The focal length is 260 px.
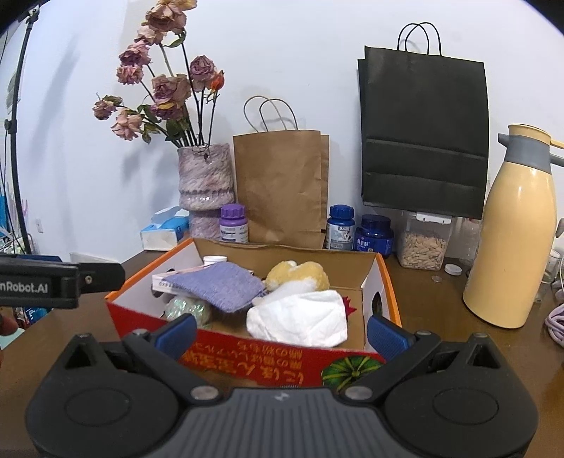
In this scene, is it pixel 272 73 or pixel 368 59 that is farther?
pixel 272 73

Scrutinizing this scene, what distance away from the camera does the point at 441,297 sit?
39.4 centimetres

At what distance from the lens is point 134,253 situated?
2.766 ft

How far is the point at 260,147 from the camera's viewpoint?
1.745 ft

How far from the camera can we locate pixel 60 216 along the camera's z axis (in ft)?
3.02

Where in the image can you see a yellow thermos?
(515, 229)

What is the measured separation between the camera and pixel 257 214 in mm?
587

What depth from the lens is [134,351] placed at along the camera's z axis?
7.0cm

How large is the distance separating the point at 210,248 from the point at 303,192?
0.22m

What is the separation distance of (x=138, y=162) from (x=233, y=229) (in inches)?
17.72

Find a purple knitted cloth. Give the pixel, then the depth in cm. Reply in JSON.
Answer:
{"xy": [219, 285], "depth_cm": 30.1}

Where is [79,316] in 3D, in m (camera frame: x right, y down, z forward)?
(-0.337, 0.103, 0.329)

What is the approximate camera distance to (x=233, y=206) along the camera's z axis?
1.825 feet

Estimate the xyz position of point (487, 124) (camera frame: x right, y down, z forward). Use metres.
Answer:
(0.383, -0.244, 0.331)

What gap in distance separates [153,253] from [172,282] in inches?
14.01

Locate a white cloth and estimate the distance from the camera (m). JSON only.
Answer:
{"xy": [300, 317], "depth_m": 0.278}

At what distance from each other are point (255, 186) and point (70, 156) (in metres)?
0.90

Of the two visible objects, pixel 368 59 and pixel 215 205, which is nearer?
pixel 368 59

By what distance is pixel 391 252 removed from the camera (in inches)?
22.09

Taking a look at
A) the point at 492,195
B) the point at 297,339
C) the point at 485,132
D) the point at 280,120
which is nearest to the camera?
the point at 297,339
